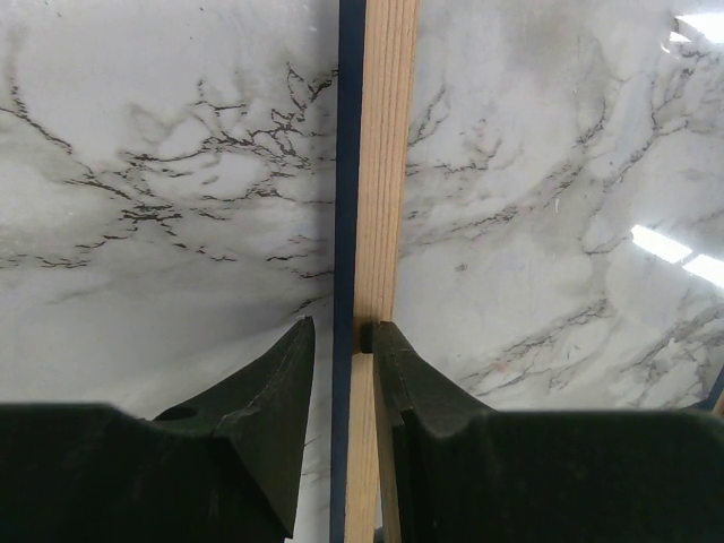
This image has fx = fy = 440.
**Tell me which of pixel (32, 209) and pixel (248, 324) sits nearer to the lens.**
Pixel (32, 209) is the nearer one.

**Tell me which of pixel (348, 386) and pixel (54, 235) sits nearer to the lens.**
Pixel (54, 235) is the nearer one.

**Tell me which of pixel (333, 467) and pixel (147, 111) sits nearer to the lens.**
Pixel (147, 111) is the nearer one.

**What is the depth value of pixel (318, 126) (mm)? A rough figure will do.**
Its depth is about 134 mm.

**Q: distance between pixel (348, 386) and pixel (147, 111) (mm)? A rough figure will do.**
They're about 107 mm apart.

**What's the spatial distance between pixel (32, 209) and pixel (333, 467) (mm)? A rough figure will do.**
It comes to 152 mm.

